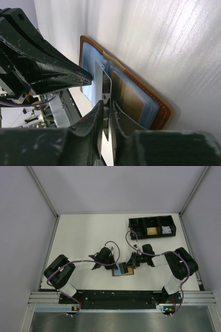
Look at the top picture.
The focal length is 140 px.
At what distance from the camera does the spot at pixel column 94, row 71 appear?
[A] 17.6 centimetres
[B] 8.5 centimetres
[A] 17.6 centimetres

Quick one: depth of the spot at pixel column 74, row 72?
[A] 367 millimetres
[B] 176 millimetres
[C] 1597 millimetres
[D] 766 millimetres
[B] 176 millimetres

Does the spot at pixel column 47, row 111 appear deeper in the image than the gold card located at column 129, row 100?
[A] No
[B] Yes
[B] Yes

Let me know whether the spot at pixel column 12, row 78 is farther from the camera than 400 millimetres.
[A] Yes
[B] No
[B] No

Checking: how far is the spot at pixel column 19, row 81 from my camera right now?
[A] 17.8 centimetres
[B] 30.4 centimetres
[A] 17.8 centimetres

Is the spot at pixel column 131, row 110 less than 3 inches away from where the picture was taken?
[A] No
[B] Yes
[A] No

